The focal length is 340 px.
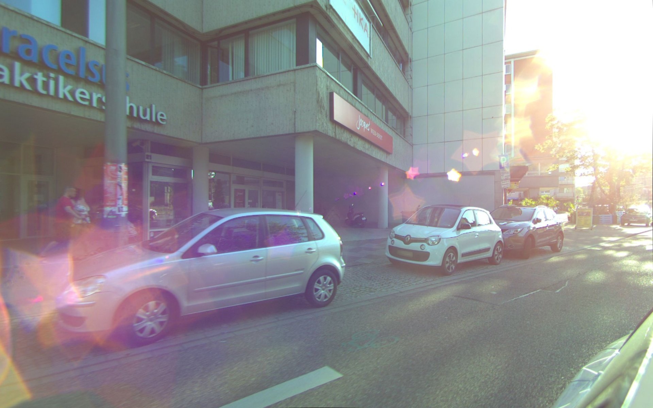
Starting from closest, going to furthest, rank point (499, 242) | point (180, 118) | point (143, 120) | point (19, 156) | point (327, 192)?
1. point (499, 242)
2. point (143, 120)
3. point (180, 118)
4. point (19, 156)
5. point (327, 192)

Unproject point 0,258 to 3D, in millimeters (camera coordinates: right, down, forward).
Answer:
(-7598, 1327, 7974)

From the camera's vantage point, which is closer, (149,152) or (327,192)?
(149,152)

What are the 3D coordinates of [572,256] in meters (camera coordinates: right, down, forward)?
(7.61, 1.65, 10.27)

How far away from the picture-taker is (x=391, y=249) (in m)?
8.32

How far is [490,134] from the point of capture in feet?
69.6

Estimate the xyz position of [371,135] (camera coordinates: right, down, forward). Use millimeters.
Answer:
(2119, -2697, 14573)

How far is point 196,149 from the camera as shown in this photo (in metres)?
13.1

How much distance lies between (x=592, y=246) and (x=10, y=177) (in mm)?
23710

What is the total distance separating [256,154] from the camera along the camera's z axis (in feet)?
51.0

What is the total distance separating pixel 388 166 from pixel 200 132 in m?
11.1

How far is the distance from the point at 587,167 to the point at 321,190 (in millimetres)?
30065

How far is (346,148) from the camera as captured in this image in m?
13.9

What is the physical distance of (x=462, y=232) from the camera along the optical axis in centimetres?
796

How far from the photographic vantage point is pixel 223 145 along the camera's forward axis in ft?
43.2

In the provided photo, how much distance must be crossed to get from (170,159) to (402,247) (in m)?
9.19

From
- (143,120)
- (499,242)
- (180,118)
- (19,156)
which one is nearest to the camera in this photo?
(499,242)

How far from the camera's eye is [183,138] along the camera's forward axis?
12.1m

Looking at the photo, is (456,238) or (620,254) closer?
(456,238)

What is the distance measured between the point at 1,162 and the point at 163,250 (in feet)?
51.6

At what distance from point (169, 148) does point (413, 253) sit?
977 cm

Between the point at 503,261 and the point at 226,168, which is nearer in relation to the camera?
the point at 503,261

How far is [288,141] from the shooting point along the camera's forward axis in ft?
40.8
